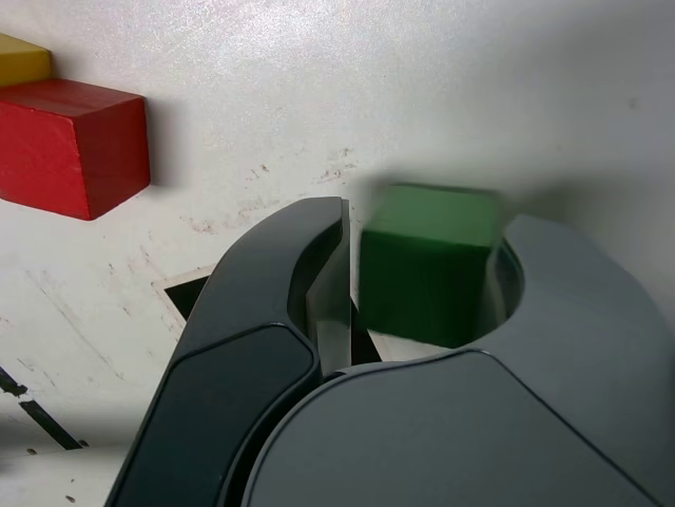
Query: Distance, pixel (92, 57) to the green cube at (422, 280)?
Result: Approx. 15.9cm.
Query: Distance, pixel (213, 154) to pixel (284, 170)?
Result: Approx. 3.2cm.
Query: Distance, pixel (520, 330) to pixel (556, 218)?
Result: Approx. 11.1cm.
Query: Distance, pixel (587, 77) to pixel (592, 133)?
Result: Approx. 1.9cm.
